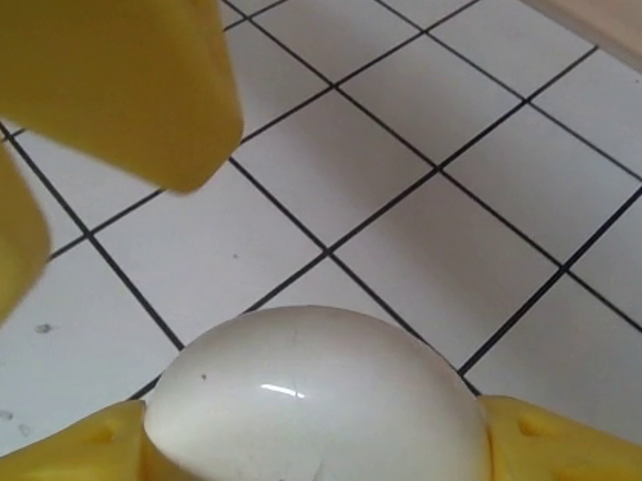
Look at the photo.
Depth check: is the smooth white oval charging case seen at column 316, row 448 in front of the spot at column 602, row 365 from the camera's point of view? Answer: yes
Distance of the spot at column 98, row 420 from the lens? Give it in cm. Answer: Its depth is about 8.4 cm.
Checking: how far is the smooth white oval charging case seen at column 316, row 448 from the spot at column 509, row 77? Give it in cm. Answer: They're about 43.5 cm apart.
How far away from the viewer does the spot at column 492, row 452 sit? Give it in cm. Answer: It's 7.7 cm away.
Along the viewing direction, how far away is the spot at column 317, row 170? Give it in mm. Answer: It's roughly 392 mm from the lens.
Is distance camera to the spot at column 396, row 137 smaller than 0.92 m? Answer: yes
